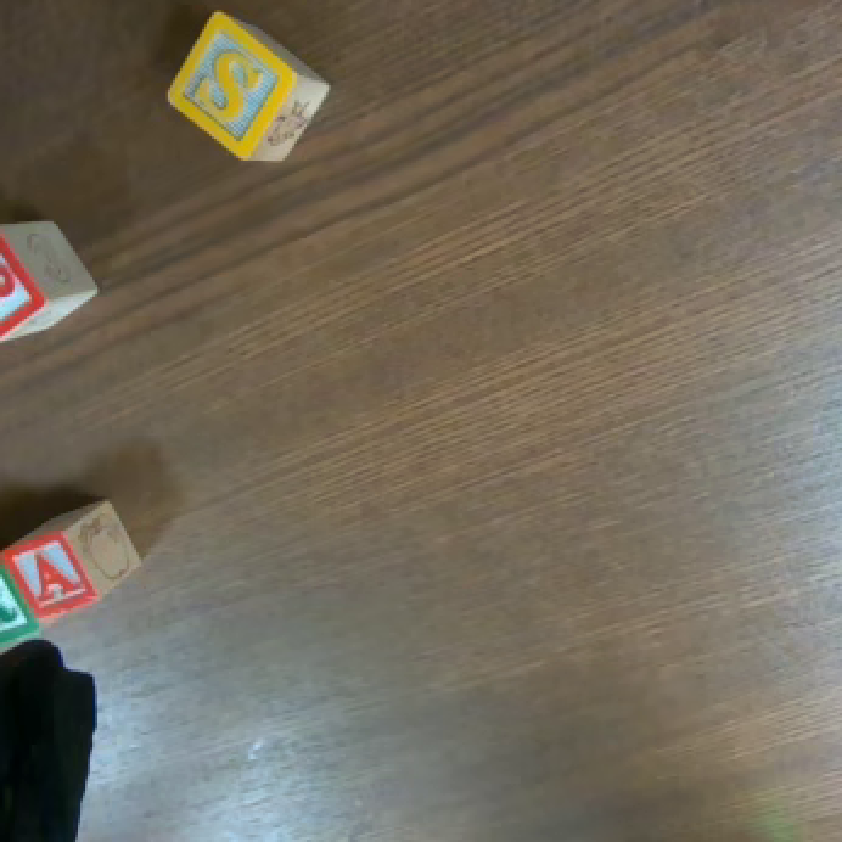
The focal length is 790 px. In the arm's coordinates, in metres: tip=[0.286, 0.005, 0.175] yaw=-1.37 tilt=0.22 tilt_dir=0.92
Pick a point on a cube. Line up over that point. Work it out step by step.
Cube: at (15, 278)
Going straight down, the gripper lands at: (537, 367)
Offset right in the picture ≈ -0.170 m
Offset up in the picture ≈ 0.029 m
Picture right, in the arm's axes = (cos(yaw), sin(yaw)) = (cos(-1.37), sin(-1.37)) = (0.199, -0.980)
Picture up, in the arm's axes = (-sin(yaw), cos(yaw)) = (0.980, 0.199)
Move = offset right × picture right + offset up × picture up = -0.170 × (0.199, -0.980) + 0.029 × (0.980, 0.199) = (-0.005, 0.172) m
Target = tip + move = (0.286, 0.005) + (-0.005, 0.172) = (0.281, 0.177) m
Distance to move = √((-0.005)² + 0.172²) = 0.172 m
Already lined up (within 0.02 m)? 0.172 ≥ 0.02, so no
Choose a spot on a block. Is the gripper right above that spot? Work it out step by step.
Block: at (249, 91)
Going straight down, the gripper lands at: (537, 367)
Offset right in the picture ≈ -0.085 m
Offset up in the picture ≈ 0.086 m
Picture right, in the arm's axes = (cos(yaw), sin(yaw)) = (cos(-1.37), sin(-1.37)) = (0.199, -0.980)
Picture up, in the arm's axes = (-sin(yaw), cos(yaw)) = (0.980, 0.199)
Move = offset right × picture right + offset up × picture up = -0.085 × (0.199, -0.980) + 0.086 × (0.980, 0.199) = (0.067, 0.100) m
Target = tip + move = (0.286, 0.005) + (0.067, 0.100) = (0.353, 0.105) m
Distance to move = √(0.067² + 0.100²) = 0.120 m
Lined up (within 0.02 m)? 0.120 ≥ 0.02, so no
